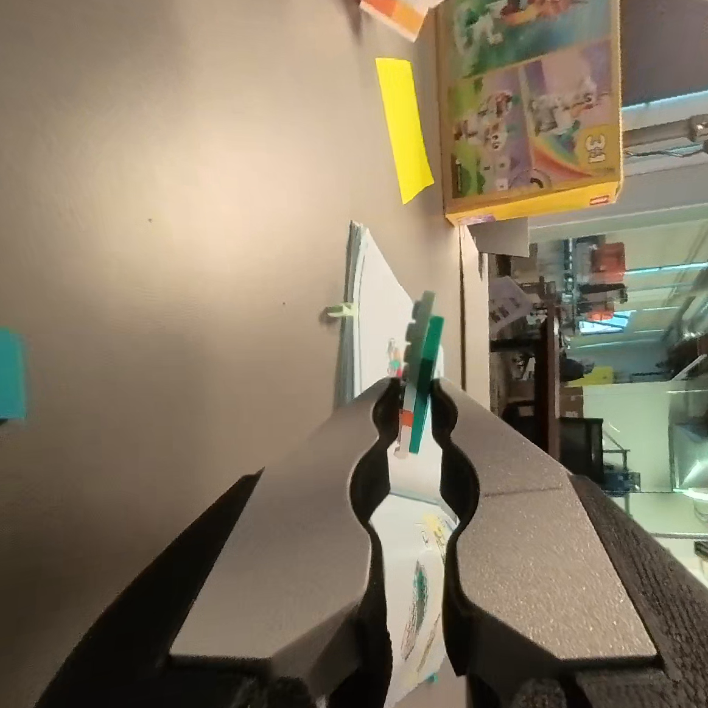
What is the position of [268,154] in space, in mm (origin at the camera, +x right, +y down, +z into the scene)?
(-27, -68, 191)

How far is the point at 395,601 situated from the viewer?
201mm

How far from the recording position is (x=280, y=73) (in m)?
0.205

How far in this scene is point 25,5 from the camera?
0.382 ft

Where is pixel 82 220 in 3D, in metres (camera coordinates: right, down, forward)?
(-0.056, -0.027, 0.120)

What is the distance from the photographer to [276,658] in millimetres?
61

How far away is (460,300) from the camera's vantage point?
18.86 inches

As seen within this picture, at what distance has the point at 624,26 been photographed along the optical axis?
1.779 m

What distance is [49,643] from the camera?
98mm

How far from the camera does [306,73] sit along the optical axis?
8.88 inches

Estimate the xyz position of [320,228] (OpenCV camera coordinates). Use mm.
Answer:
(-11, -51, 222)

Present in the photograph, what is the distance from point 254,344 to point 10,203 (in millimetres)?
75

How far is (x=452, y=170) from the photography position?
436 millimetres
